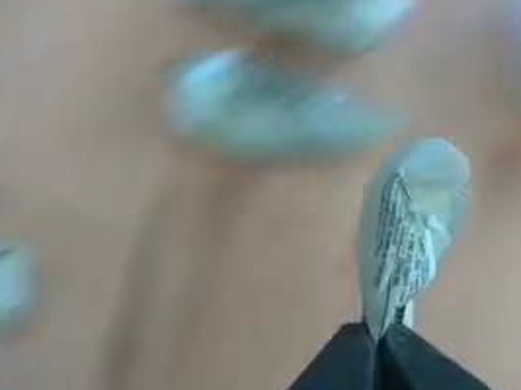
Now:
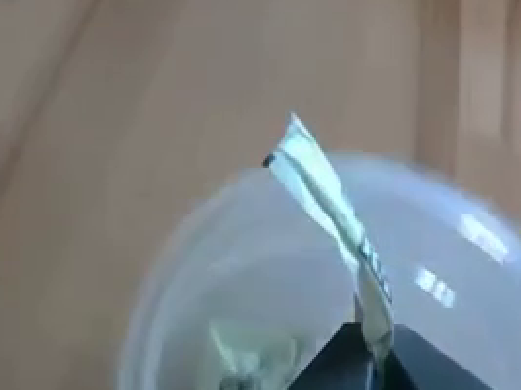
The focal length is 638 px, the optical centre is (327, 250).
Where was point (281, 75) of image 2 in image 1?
out of view
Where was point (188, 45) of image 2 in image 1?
out of view
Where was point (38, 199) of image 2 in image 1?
out of view
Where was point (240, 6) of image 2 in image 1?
out of view
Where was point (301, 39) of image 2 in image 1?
out of view
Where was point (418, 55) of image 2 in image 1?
out of view
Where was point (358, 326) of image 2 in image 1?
on the gripper
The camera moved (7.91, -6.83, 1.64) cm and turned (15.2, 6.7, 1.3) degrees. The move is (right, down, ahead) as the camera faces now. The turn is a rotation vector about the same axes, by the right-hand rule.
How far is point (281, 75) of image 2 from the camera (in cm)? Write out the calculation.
In image 1: out of view, so can't triangulate
Depth ~ 26.9 cm
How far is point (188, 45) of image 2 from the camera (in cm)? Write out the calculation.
In image 1: out of view, so can't triangulate
Depth ~ 25.6 cm
